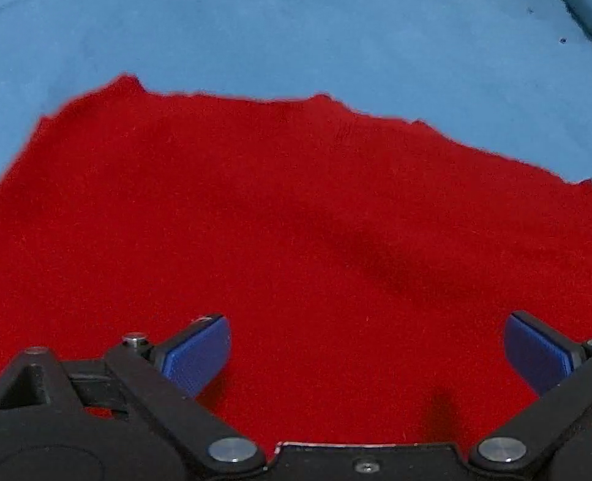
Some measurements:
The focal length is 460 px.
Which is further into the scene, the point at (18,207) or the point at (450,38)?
The point at (450,38) lies farther out.
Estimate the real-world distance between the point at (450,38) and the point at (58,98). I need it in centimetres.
My estimate is 44.7 cm.
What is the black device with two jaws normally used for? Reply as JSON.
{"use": "gripping and picking up objects"}
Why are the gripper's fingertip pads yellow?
They aren't yellow; they're blue.
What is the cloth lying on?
The red cloth is lying on a blue surface.
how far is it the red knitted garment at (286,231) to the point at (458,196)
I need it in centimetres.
Straight line: 12.6 cm.
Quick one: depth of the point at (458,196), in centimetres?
The camera is 29.1 cm from the point at (458,196).
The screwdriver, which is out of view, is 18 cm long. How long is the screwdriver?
18 cm
